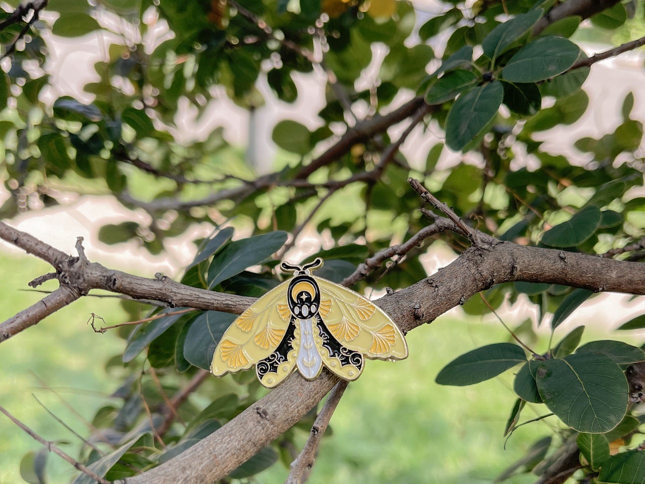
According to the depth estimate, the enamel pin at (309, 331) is 10 in from the camera.
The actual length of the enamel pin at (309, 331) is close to 2 in.
